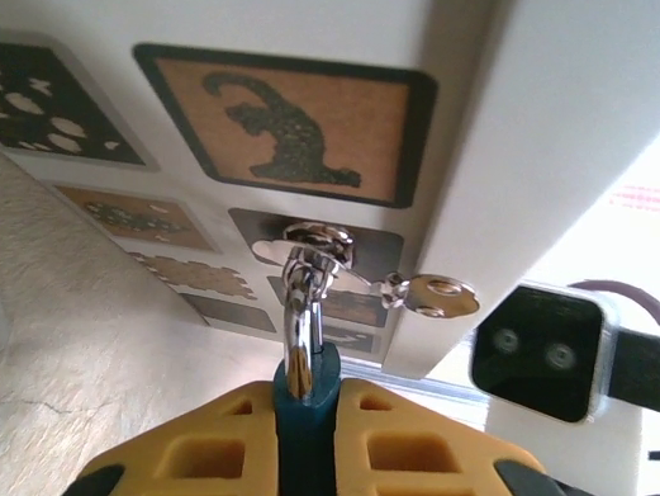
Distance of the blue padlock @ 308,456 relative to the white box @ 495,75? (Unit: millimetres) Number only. 61
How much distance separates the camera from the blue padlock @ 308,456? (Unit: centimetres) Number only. 7.7
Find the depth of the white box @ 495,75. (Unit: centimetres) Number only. 4.2
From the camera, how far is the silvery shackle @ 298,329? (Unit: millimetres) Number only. 79
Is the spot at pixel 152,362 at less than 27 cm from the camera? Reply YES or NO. YES.
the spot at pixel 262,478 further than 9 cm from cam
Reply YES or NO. NO.
